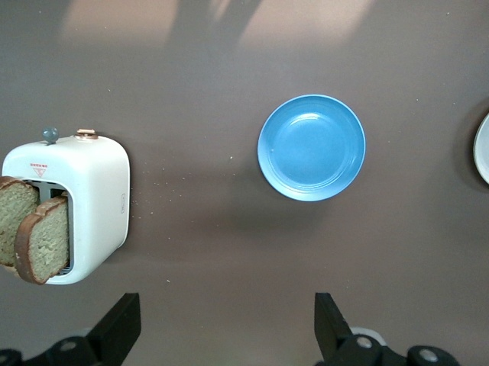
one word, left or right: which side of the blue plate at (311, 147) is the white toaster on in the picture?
Left
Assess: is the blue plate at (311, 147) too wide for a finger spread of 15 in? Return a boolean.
False
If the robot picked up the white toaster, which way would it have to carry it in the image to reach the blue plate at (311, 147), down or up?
Up
